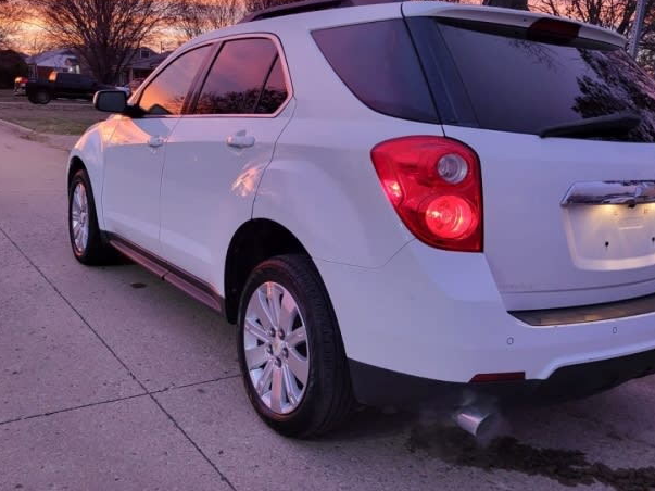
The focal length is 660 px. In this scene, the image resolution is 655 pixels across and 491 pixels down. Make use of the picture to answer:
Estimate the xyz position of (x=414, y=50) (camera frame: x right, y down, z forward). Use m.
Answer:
(0.34, -0.76, 2.54)

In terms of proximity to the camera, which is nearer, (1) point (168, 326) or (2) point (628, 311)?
(2) point (628, 311)

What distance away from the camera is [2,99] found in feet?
134

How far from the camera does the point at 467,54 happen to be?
8.42ft

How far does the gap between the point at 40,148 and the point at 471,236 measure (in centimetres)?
1471

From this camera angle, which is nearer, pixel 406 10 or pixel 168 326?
pixel 406 10

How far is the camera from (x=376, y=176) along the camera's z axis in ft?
7.93

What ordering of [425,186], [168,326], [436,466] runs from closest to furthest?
[425,186] < [436,466] < [168,326]

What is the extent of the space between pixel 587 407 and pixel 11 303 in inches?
150

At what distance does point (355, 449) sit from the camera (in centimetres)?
300

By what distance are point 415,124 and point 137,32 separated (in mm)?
27491

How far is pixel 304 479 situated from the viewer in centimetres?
275

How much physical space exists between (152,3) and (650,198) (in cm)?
2721

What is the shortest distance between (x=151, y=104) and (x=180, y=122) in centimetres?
68

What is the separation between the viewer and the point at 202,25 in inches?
1354

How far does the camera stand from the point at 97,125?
5.47 meters

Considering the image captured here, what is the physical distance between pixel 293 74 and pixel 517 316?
155 cm

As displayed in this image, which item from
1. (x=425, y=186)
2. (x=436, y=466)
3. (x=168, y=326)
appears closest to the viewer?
(x=425, y=186)

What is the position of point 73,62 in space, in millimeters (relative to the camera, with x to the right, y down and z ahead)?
(-27045, -19514, 69926)

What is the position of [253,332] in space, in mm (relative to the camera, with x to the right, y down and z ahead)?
(-356, 421, 3219)

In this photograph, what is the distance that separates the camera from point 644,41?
21769 millimetres

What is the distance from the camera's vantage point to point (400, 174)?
236 cm

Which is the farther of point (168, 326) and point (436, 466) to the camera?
point (168, 326)
